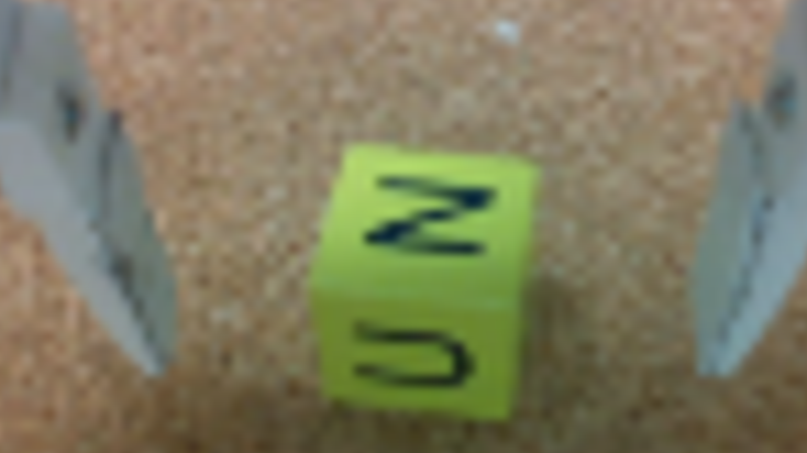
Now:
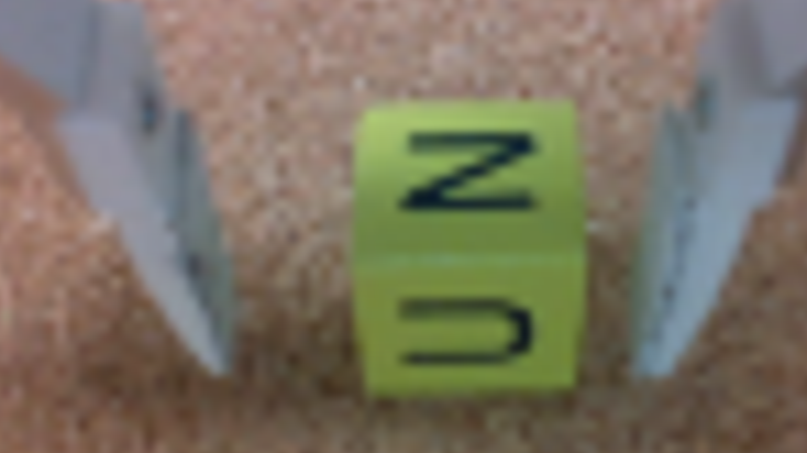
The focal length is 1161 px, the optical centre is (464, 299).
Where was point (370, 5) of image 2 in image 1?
[397, 46]
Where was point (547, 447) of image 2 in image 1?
out of view
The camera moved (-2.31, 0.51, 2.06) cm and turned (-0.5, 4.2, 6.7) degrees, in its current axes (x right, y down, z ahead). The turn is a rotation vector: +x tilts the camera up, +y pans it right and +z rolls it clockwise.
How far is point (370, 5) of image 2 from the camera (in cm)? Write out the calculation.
Match in image 1: (397, 46)
Lens distortion: small
Without the rotation = (397, 46) rotated by (0.5, -4.2, -6.7) degrees = (281, 48)
Disparity in x = 281 − 370 = -89 px
Pixels from centre = 281 − 464 = -183 px
Depth = (focal length × move right − pixels from centre × move ahead) / disparity = (1161 × (-2.31) − (-183) × 2.06) / (-89) = (-2681.91 − (-376.98)) / (-89) = -2304.93 / (-89) = 25.9 cm
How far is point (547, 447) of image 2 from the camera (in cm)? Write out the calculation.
Match in image 1: out of view, so can't triangulate
Estimated depth ≈ 18.8 cm
